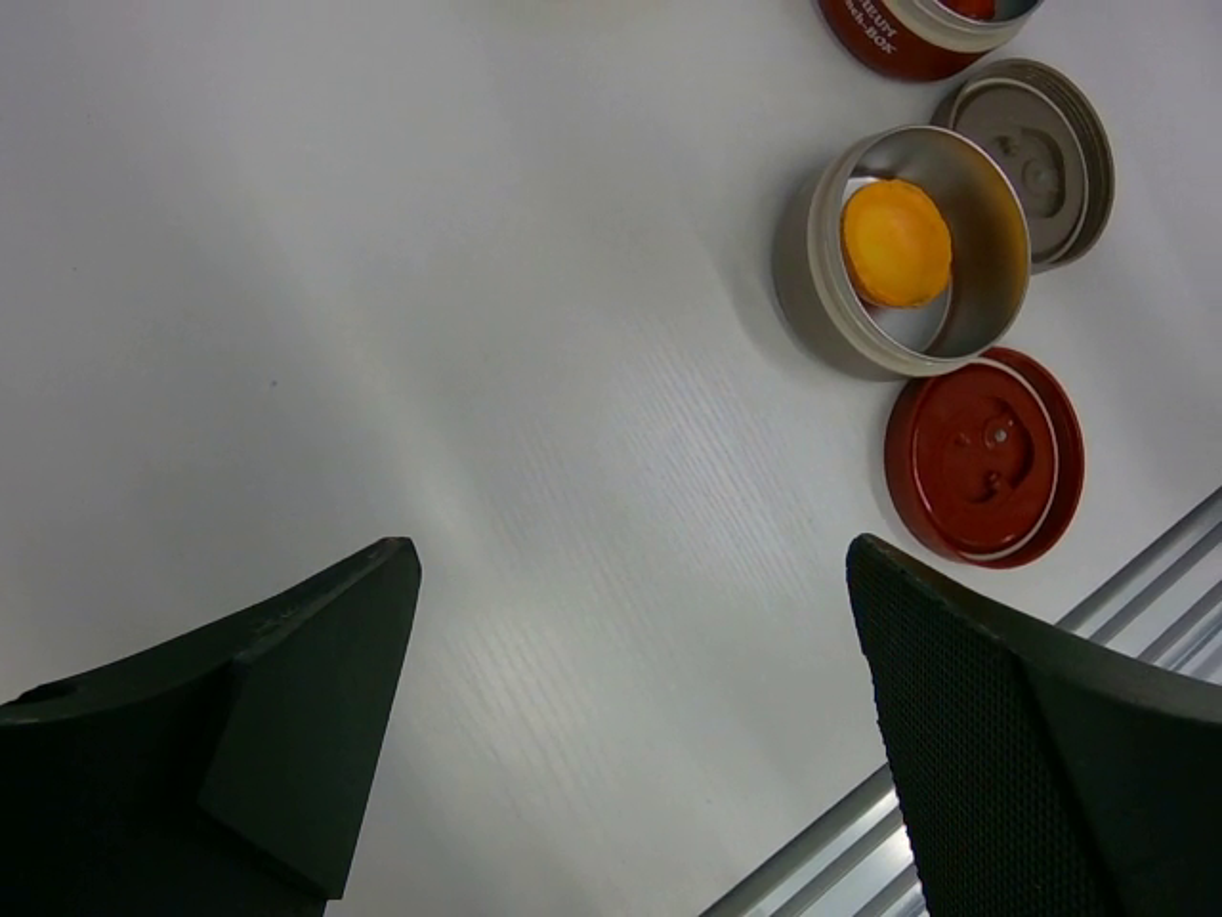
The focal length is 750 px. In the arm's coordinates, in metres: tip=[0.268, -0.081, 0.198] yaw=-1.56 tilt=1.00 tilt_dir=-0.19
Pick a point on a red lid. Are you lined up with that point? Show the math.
Red lid: pixel (986, 453)
Spot straight below the gripper: (508, 543)
Offset right in the image ≈ 0.254 m
Offset up in the image ≈ 0.045 m
Image right, in the arm's axes = (cos(yaw), sin(yaw)) = (cos(-1.56), sin(-1.56)) = (0.011, -1.000)
Image up, in the arm's axes = (-sin(yaw), cos(yaw)) = (1.000, 0.011)
Move = offset right * image right + offset up * image up = 0.254 * (0.011, -1.000) + 0.045 * (1.000, 0.011) = (0.048, -0.254) m
New position = tip + move = (0.268, -0.081) + (0.048, -0.254) = (0.316, -0.335) m
Length of the move = sqrt(0.048^2 + (-0.254)^2) = 0.258 m
Lined up (within 0.02 m)? 0.258 >= 0.02, so no
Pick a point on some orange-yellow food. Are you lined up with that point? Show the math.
Orange-yellow food: pixel (898, 237)
Spot straight below the gripper: (508, 543)
Offset right in the image ≈ 0.181 m
Offset up in the image ≈ 0.144 m
Image right, in the arm's axes = (cos(yaw), sin(yaw)) = (cos(-1.56), sin(-1.56)) = (0.011, -1.000)
Image up, in the arm's axes = (-sin(yaw), cos(yaw)) = (1.000, 0.011)
Move = offset right * image right + offset up * image up = 0.181 * (0.011, -1.000) + 0.144 * (1.000, 0.011) = (0.146, -0.179) m
New position = tip + move = (0.268, -0.081) + (0.146, -0.179) = (0.414, -0.260) m
Length of the move = sqrt(0.146^2 + (-0.179)^2) = 0.231 m
Lined up (within 0.02 m)? 0.231 >= 0.02, so no
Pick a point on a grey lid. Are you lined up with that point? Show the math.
Grey lid: pixel (1020, 109)
Spot straight below the gripper: (508, 543)
Offset right in the image ≈ 0.284 m
Offset up in the image ≈ 0.240 m
Image right, in the arm's axes = (cos(yaw), sin(yaw)) = (cos(-1.56), sin(-1.56)) = (0.011, -1.000)
Image up, in the arm's axes = (-sin(yaw), cos(yaw)) = (1.000, 0.011)
Move = offset right * image right + offset up * image up = 0.284 * (0.011, -1.000) + 0.240 * (1.000, 0.011) = (0.243, -0.281) m
New position = tip + move = (0.268, -0.081) + (0.243, -0.281) = (0.511, -0.362) m
Length of the move = sqrt(0.243^2 + (-0.281)^2) = 0.371 m
Lined up (within 0.02 m)? 0.371 >= 0.02, so no
